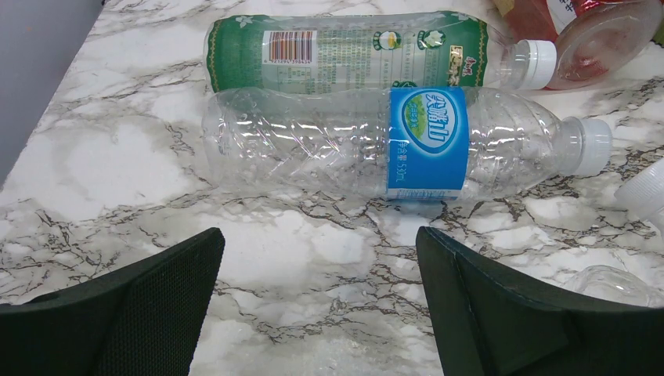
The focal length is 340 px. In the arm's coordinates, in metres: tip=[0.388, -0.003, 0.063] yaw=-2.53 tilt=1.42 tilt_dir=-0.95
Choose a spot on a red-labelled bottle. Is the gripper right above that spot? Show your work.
Red-labelled bottle: at (600, 30)
Going straight down, the gripper lands at: (330, 273)
Gap right in the image: about 0.175 m
Gap up in the image: about 0.130 m
Image right, in the arm's axes = (cos(yaw), sin(yaw)) = (cos(-2.53), sin(-2.53)) = (-0.819, -0.574)
Image up, in the arm's axes = (-sin(yaw), cos(yaw)) = (0.574, -0.819)
Move = gap right * image right + gap up * image up = 0.175 * (-0.819, -0.574) + 0.130 * (0.574, -0.819) = (-0.069, -0.207) m
Goal = tip + move = (0.388, -0.003) + (-0.069, -0.207) = (0.319, -0.210) m
Distance to move = sqrt((-0.069)^2 + (-0.207)^2) = 0.218 m
Lined up (within 0.02 m)? 0.218 >= 0.02, so no
